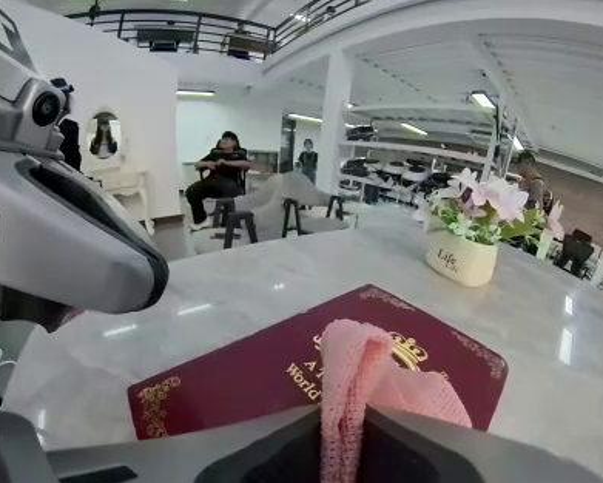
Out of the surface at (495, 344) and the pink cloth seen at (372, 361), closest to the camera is the pink cloth seen at (372, 361).
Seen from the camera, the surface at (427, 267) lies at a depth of 15.6 in.
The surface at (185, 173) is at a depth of 168.7 in.
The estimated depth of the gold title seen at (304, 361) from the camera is 5.3 in.
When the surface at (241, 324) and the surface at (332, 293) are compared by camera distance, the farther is the surface at (332, 293).
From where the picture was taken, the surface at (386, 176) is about 100.6 in away.
